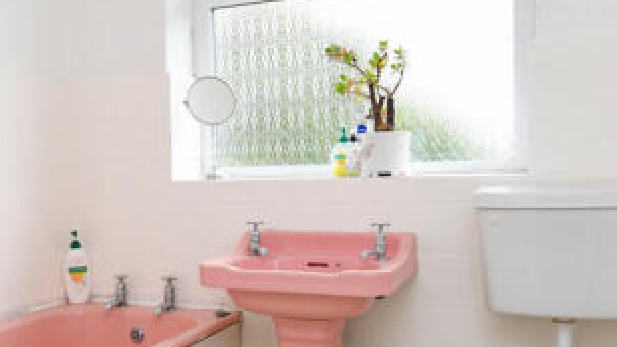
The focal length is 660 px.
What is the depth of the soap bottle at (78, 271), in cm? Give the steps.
Edge pixels: (74, 229), (77, 304)
True size ≈ 26.4 cm
Size in pixels = √((77 - 74)² + (304 - 229)²) = 75 px
Depth = focal length × true size / size in pixels = 660 × 26.4 / 75 = 232.3 cm
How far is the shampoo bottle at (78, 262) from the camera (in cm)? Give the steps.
Edge pixels: (74, 229), (77, 304)
True size ≈ 26.4 cm
Size in pixels = √((77 - 74)² + (304 - 229)²) = 75 px
Depth = focal length × true size / size in pixels = 660 × 26.4 / 75 = 232.3 cm
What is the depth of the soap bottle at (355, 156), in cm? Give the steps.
Edge pixels: (354, 131), (352, 175)
True size ≈ 14.1 cm
Size in pixels = √((354 - 352)² + (175 - 131)²) = 44 px
Depth = focal length × true size / size in pixels = 660 × 14.1 / 44 = 211.5 cm
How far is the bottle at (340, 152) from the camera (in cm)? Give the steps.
Edge pixels: (341, 127), (339, 176)
True size ≈ 15.5 cm
Size in pixels = √((341 - 339)² + (176 - 127)²) = 49 px
Depth = focal length × true size / size in pixels = 660 × 15.5 / 49 = 208.8 cm
